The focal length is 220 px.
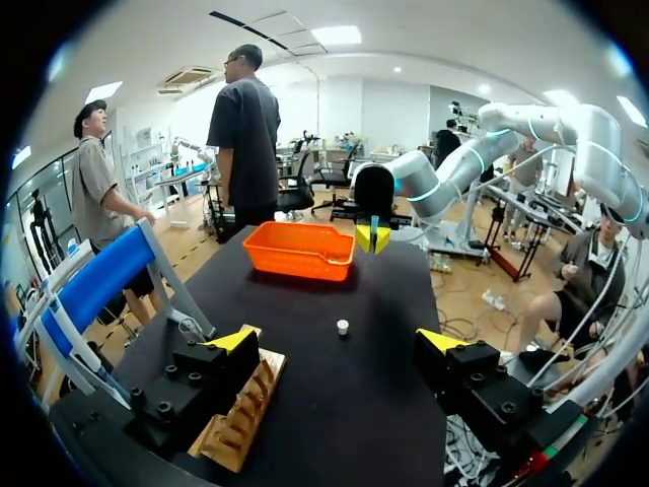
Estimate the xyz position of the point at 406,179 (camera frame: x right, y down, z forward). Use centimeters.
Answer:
(15.3, -16.1, 42.8)

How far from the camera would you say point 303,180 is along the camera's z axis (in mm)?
2055

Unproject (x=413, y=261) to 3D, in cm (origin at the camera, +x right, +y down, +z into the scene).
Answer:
(24.4, 2.3, 64.4)

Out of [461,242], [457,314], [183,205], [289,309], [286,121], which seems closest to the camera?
[289,309]

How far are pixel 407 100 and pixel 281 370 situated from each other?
5.390 meters

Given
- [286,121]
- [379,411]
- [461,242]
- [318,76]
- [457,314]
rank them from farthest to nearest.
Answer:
[286,121], [318,76], [461,242], [457,314], [379,411]

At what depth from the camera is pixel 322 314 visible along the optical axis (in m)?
0.466

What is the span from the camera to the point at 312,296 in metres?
0.511

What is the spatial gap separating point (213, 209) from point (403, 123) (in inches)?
172.45

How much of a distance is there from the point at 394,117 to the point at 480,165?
476.2 centimetres

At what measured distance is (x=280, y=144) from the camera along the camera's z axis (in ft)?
15.714

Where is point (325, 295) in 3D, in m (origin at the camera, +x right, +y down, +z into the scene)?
(-0.024, 0.101, 0.515)

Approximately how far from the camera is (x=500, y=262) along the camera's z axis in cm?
189.6

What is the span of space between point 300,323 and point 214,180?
1865 millimetres

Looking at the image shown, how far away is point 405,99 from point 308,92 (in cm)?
224.6

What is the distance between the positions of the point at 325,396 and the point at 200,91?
17.942 feet

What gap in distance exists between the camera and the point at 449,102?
3.627 meters

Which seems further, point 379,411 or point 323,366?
point 323,366

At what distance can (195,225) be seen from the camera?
8.663 feet

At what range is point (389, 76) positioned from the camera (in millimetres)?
3379

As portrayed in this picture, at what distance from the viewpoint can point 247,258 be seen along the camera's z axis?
0.642 metres

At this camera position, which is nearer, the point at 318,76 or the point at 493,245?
the point at 493,245

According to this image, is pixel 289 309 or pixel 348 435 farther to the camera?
pixel 289 309
